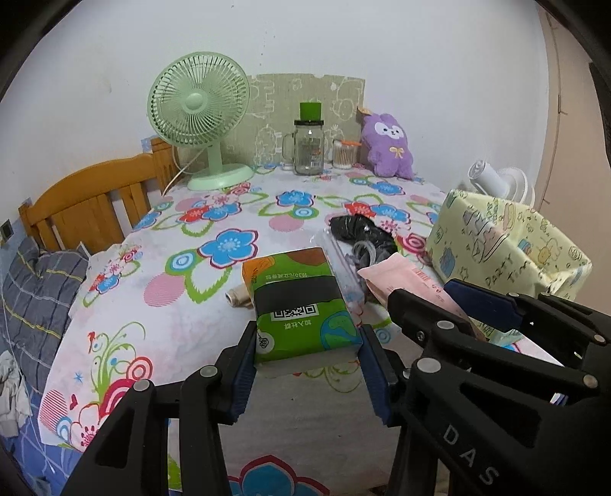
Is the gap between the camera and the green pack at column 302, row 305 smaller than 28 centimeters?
Yes.
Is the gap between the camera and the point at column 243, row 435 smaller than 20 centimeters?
Yes.
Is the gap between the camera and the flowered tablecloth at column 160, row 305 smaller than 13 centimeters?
No.
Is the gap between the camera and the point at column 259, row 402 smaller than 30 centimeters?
Yes.
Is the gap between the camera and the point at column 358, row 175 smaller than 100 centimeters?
Yes.
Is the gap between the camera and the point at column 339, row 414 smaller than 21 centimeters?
Yes.
